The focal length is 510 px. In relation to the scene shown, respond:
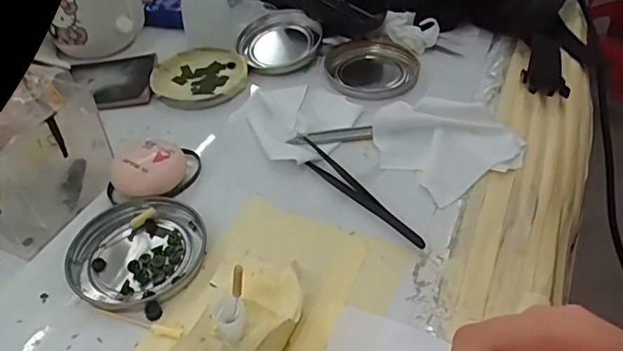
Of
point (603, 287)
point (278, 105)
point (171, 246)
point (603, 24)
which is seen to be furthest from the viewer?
point (603, 24)

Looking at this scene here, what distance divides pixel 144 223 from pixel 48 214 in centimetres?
6.3

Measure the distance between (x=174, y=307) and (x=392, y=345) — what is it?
119mm

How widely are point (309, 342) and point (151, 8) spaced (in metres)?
0.384

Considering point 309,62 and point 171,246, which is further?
point 309,62

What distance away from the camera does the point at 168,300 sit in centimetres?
28.5

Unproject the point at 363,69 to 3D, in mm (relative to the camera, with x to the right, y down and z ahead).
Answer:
(46, -93, 452)

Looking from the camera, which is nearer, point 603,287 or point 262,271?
point 262,271

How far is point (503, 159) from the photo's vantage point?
340 mm

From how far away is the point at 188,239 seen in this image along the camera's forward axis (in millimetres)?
314

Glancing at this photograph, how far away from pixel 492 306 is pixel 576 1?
36.0 centimetres

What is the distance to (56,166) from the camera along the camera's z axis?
1.060ft

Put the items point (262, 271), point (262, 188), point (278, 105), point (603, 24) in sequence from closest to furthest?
point (262, 271)
point (262, 188)
point (278, 105)
point (603, 24)

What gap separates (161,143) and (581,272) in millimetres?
1156

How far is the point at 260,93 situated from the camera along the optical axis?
40.5cm

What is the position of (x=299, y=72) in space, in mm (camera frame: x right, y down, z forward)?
(-10, -88, 438)

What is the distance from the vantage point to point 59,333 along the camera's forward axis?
0.897 ft

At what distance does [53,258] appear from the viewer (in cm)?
31.0

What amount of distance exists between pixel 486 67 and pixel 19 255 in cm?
38.6

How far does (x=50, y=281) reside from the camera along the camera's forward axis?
0.977ft

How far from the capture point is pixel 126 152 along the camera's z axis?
0.343 meters

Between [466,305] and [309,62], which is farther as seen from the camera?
[309,62]

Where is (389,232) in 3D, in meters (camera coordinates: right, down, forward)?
(0.048, 0.034, 0.312)
